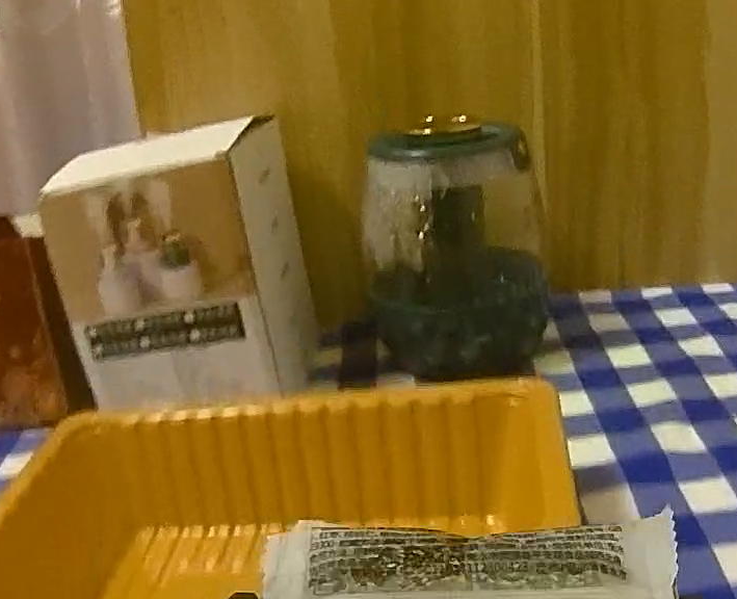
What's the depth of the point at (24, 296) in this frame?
52 centimeters
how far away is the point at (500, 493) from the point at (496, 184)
20 centimeters
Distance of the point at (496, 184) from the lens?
48 centimeters
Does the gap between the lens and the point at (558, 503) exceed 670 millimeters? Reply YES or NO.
NO
